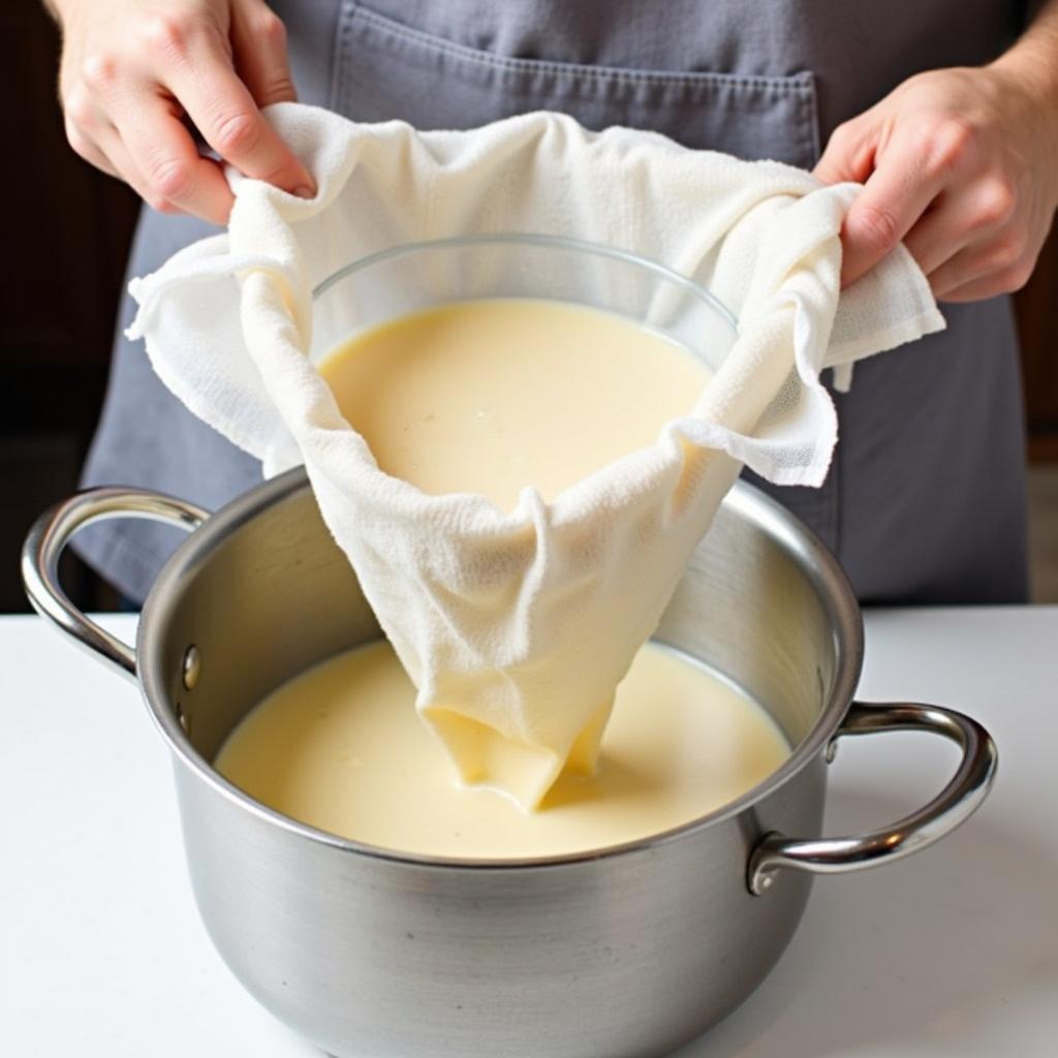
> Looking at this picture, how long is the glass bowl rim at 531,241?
15 cm
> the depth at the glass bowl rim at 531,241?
92 cm
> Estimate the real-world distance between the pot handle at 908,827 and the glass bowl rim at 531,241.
26 cm
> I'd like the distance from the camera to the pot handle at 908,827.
81 cm
